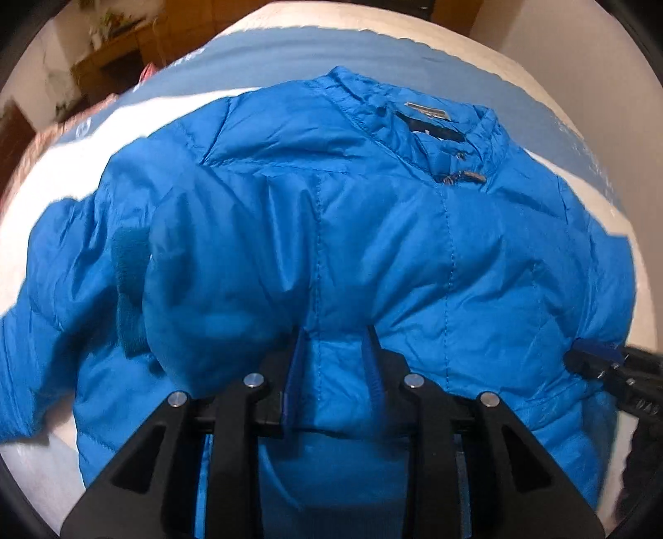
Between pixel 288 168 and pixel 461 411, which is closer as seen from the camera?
pixel 461 411

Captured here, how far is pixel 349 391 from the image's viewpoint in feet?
0.35

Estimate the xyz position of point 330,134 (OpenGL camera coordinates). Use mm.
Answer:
(-2, 93, -151)

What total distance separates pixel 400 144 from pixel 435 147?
31mm

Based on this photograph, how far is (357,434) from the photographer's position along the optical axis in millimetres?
95

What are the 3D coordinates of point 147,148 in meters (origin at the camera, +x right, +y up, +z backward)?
(-0.135, 0.090, -0.130)

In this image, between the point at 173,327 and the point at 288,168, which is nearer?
the point at 173,327

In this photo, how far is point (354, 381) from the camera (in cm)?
10.9

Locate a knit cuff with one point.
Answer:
(128,286)

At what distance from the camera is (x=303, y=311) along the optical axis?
0.377 ft

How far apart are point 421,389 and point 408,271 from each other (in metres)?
0.06

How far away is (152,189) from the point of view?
0.12 meters

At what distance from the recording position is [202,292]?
0.09m

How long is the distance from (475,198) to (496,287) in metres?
0.05

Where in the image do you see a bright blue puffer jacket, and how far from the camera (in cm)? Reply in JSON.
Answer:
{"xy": [373, 231], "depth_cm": 11.9}

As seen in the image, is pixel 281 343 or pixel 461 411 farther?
pixel 281 343

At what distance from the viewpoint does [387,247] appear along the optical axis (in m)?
0.12

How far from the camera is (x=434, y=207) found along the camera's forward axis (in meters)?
0.12
